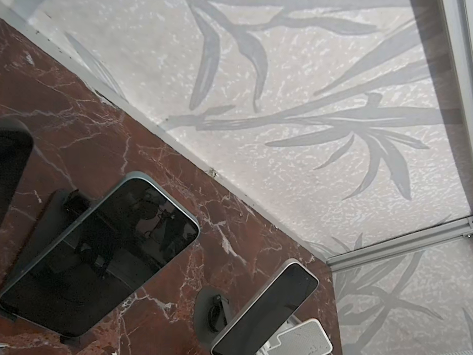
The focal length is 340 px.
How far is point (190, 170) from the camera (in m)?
0.527
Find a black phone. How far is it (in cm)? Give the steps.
Location: (132, 231)
Edge pixels: (30, 320), (171, 197)
Size in pixels = √((171 - 30)² + (320 - 197)²) = 187 px
True size ≈ 14.6 cm
Distance from the camera = focal length · true size / size in pixels = 340 · 14.6 / 187 = 26.5 cm
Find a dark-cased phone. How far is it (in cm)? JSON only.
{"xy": [238, 342], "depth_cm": 42.3}
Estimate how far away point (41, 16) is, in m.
0.381
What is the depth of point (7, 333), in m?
0.270
